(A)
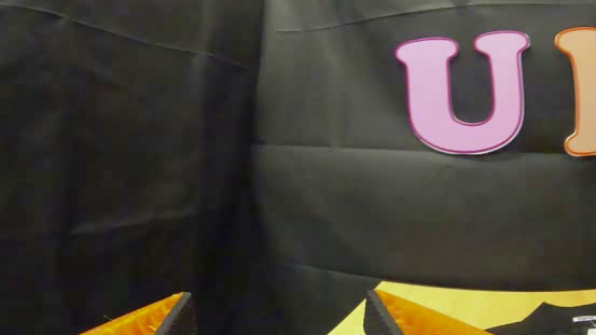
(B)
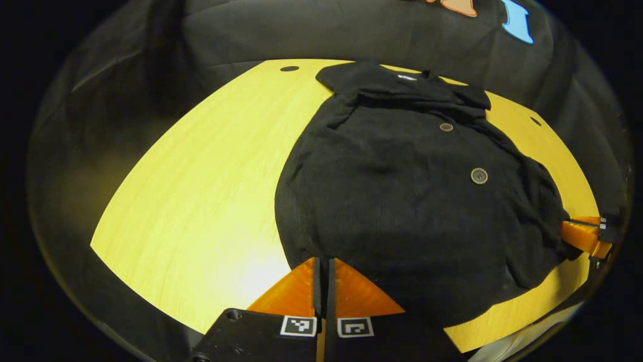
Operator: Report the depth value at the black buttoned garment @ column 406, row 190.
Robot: approximately 17.6 cm
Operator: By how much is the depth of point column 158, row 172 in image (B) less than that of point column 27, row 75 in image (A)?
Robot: 14.9 cm
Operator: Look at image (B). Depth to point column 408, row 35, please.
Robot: approximately 45.8 cm
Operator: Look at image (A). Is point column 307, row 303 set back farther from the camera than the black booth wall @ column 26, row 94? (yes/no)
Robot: yes
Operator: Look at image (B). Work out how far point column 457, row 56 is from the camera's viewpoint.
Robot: approximately 46.5 cm
